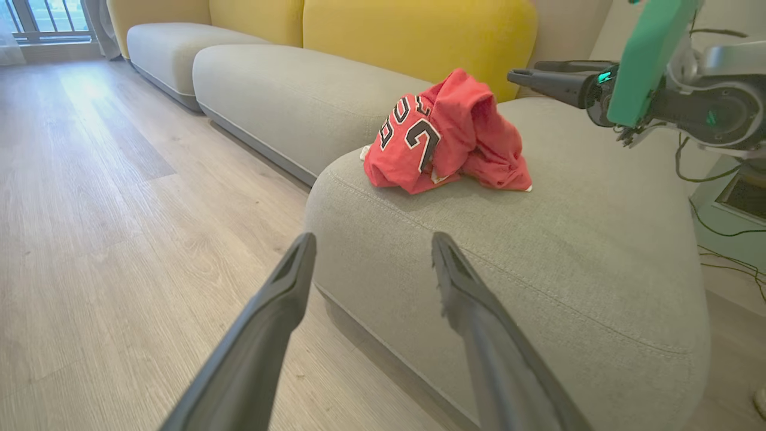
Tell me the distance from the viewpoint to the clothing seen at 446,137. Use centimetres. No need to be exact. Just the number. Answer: 37
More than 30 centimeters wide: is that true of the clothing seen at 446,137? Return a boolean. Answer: False
